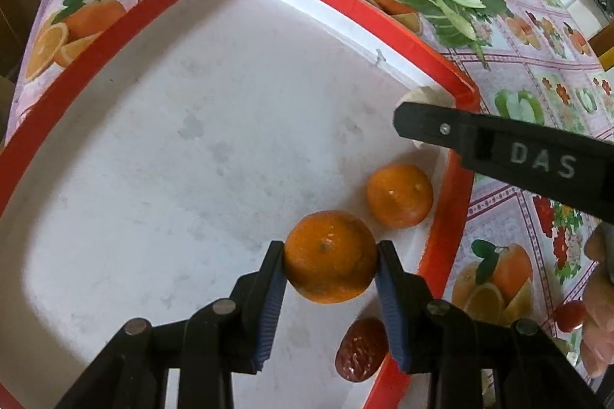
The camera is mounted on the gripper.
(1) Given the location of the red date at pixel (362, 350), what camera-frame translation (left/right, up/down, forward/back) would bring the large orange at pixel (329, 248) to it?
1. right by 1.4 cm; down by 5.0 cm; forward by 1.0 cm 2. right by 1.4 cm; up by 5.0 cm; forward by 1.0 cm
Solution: 1
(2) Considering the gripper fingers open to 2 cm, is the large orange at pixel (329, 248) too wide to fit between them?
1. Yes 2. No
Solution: 1
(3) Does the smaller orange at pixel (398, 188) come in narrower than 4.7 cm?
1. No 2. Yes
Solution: 2
